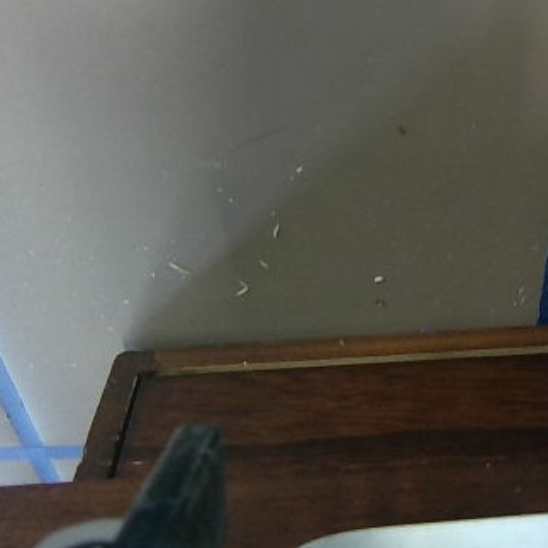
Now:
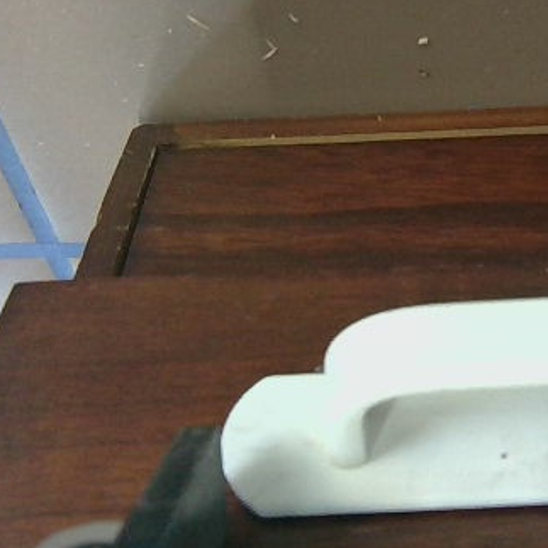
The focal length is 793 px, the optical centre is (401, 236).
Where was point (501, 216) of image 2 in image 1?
[450, 443]
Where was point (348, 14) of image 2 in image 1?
[312, 260]
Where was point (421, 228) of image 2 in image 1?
[378, 456]
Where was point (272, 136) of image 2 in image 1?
[244, 361]
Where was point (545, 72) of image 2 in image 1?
[487, 301]
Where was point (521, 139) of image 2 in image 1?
[468, 363]
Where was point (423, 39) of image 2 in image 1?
[378, 278]
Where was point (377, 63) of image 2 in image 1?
[338, 297]
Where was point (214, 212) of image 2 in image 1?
hidden
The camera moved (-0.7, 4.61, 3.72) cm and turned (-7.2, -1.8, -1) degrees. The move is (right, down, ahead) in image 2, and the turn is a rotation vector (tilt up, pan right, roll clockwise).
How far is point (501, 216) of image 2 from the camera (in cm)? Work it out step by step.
Same point in image 1: (450, 443)
Lens distortion: small
With the camera's turn undone = (450, 443) rotated by (7.2, 1.8, 1) degrees = (471, 341)
Shift in y = 341 - 216 = 125 px
Pixels from centre = 341 - 236 = 105 px
Depth = (focal length * move down - pixels from centre * move ahead) / shift = (793 * 4.61 - 105 * 3.72) / 125 = (3655.73 - 390.6) / 125 = 3265.13 / 125 = 26.1 cm
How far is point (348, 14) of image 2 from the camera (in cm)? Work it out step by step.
Same point in image 1: (312, 260)
Lens distortion: small
With the camera's turn undone = (312, 260) rotated by (7.2, 1.8, 1) degrees = (337, 159)
Shift in y = 159 - 14 = 145 px
Pixels from centre = 159 - 236 = -77 px
Depth = (focal length * move down - pixels from centre * move ahead) / shift = (793 * 4.61 - (-77) * 3.72) / 145 = (3655.73 - (-286.44)) / 145 = 3942.17 / 145 = 27.2 cm
